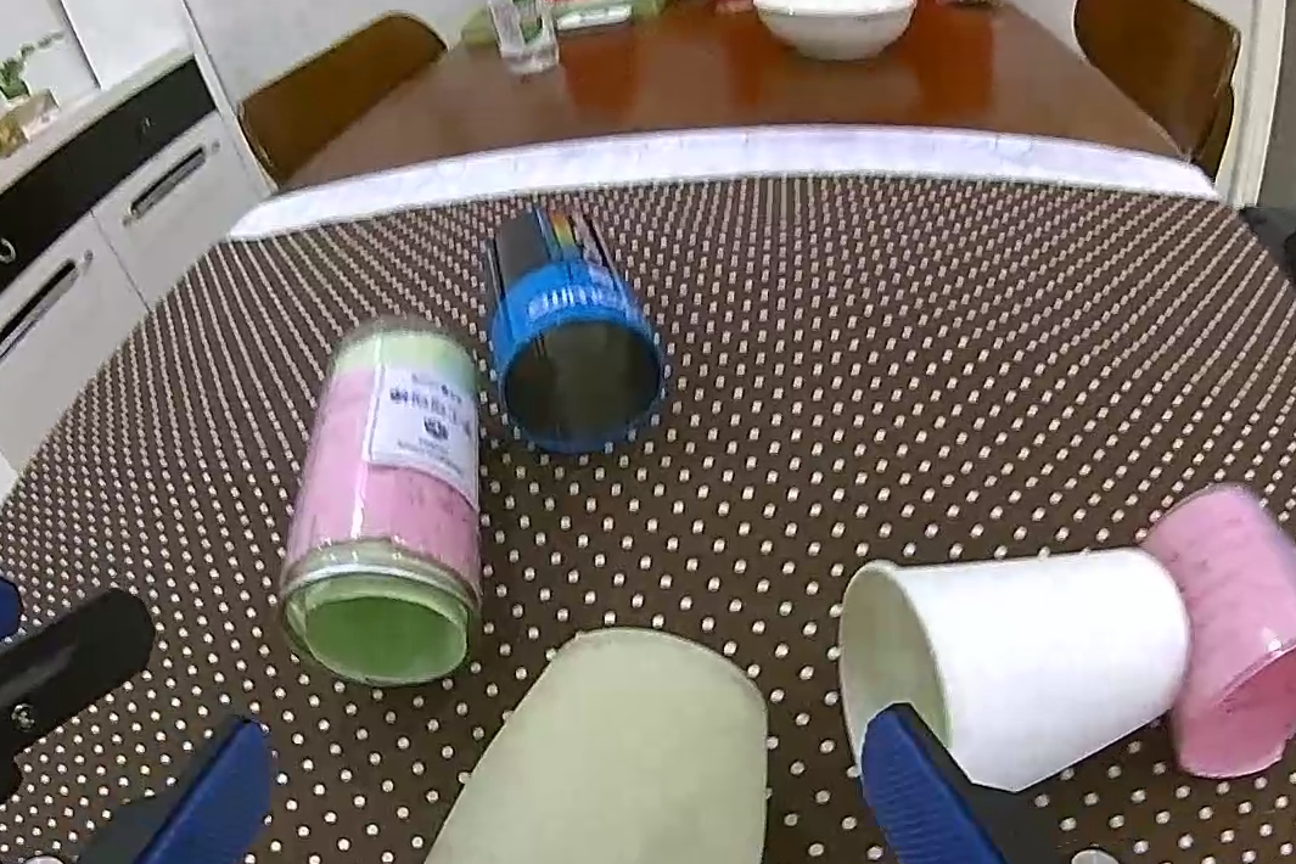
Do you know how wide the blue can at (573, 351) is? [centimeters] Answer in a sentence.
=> Side to side, the width of the blue can at (573, 351) is about 6.1 cm.
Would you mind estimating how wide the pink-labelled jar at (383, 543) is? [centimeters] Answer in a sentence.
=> For the pink-labelled jar at (383, 543), the width is 6.2 cm.
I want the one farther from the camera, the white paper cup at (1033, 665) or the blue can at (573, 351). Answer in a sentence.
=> Out of the white paper cup at (1033, 665) and the blue can at (573, 351), the one further from the camera is the blue can.
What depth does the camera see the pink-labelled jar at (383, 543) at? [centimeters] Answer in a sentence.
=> From the viewpoint of this photo, the pink-labelled jar at (383, 543) is 22.1 cm away.
